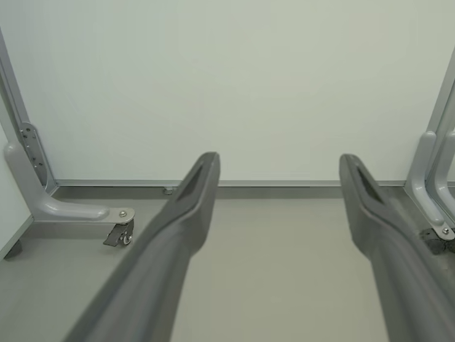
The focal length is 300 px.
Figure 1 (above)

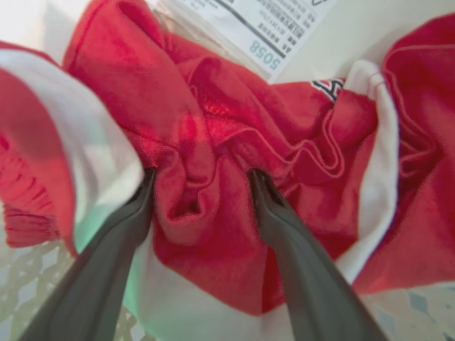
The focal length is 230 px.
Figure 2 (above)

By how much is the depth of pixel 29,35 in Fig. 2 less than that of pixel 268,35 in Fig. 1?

52.6 cm.

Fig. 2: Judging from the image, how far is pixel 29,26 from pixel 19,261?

11.8 cm.

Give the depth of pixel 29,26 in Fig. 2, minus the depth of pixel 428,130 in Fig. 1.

-61.9 cm.

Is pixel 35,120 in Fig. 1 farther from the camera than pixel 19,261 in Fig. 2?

Yep.

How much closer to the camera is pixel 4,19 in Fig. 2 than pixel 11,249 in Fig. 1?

65.8 cm.

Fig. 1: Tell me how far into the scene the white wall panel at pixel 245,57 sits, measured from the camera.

66.1 cm.

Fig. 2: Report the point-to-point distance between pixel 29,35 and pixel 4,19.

1.3 cm.

